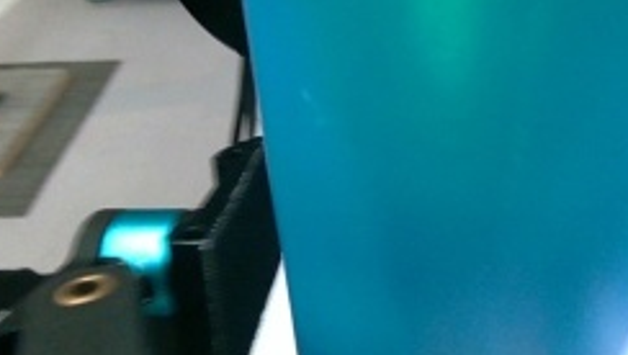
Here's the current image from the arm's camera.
Seen from the camera, the grey floor mat located at (47, 140) lies at a depth of 5 ft.
Pixel (75, 52) is at a depth of 6 ft.
A straight line from pixel (395, 291) to the grey floor mat located at (47, 140) would be 5 ft long.
The distance between the lens and pixel (209, 52) is 5 ft.
Of pixel (124, 253) and pixel (202, 104), the one sitting further away is pixel (202, 104).
Measured from the camera, pixel (3, 212) is 4 ft away.
The actual distance between pixel (209, 52) and pixel (124, 253) is close to 5 ft.
